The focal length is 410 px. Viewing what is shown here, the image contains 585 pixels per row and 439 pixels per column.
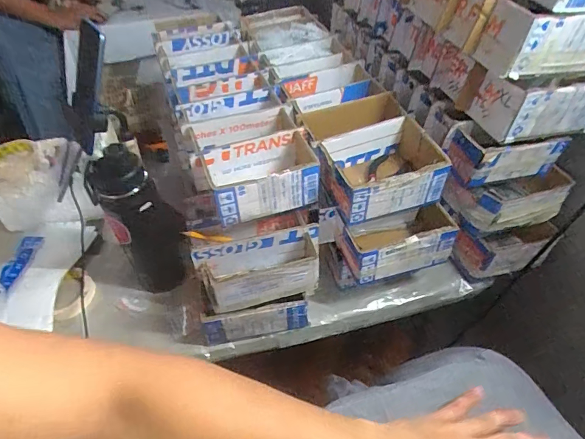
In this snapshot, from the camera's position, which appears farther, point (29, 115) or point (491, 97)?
point (29, 115)

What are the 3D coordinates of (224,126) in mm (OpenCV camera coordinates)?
(-111, -151, 657)

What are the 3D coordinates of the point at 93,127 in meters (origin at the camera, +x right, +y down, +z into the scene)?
(-0.283, -0.131, 0.578)

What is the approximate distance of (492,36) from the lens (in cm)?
51.0

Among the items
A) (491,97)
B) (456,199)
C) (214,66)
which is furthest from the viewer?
(214,66)

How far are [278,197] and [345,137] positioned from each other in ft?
0.474

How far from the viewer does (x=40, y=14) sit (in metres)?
1.293

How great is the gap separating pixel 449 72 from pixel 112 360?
1.960 ft

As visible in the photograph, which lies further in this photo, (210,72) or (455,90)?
(210,72)

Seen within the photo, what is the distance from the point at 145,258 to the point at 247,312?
0.262 m

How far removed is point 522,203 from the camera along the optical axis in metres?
0.620

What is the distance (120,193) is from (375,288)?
434mm

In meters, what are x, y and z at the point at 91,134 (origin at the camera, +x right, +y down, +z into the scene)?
(-0.298, -0.126, 0.601)

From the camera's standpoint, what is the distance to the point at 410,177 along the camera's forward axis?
21.26 inches

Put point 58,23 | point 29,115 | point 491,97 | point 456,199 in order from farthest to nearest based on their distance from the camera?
point 29,115 → point 58,23 → point 456,199 → point 491,97

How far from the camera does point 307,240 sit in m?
0.600

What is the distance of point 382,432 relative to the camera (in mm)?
347

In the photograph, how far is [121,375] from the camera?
0.287 metres

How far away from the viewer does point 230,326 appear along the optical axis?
23.58 inches

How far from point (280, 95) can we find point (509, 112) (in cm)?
36.2

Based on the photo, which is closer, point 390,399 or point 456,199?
point 390,399

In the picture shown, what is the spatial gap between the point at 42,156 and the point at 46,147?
0.022m

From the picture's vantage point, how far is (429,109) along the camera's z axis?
0.647 metres
